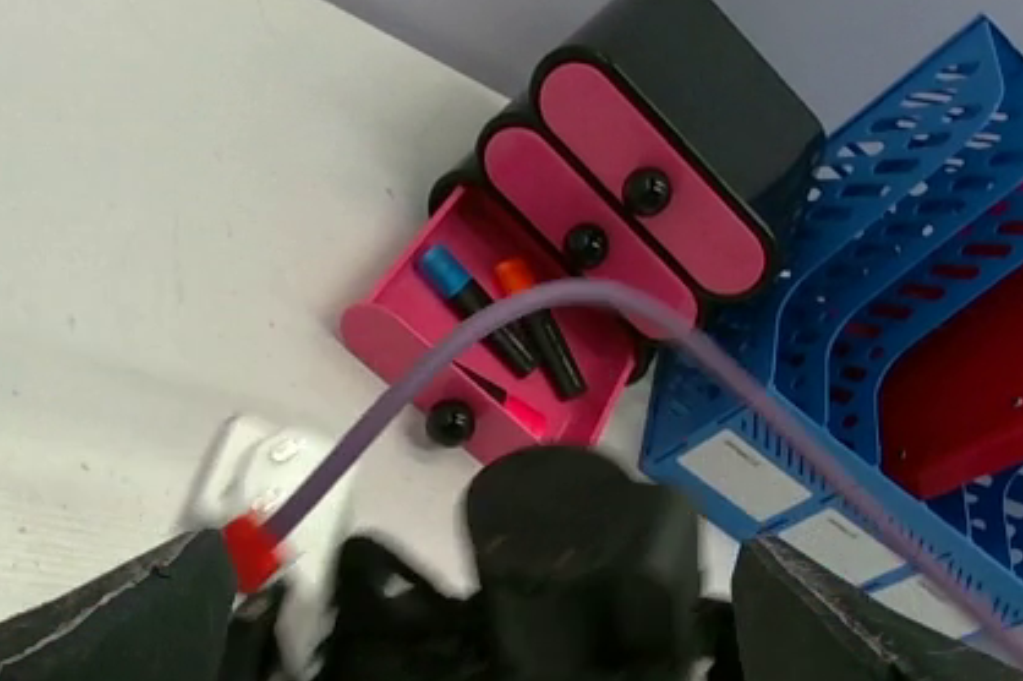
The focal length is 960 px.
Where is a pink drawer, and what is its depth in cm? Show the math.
Pixel: (583, 106)
Edge pixels: (547, 73), (755, 285)
Size in pixels = √((755 - 547)² + (285 - 73)²) = 297 px
True size ≈ 18.1 cm
Depth = focal length × true size / size in pixels = 960 × 18.1 / 297 = 58.5 cm
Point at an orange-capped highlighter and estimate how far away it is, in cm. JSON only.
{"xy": [556, 356], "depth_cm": 66.4}
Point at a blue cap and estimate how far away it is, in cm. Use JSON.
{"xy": [441, 270], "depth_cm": 63.4}
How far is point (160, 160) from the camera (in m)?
0.565
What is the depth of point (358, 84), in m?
0.705
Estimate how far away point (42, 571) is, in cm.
42.5
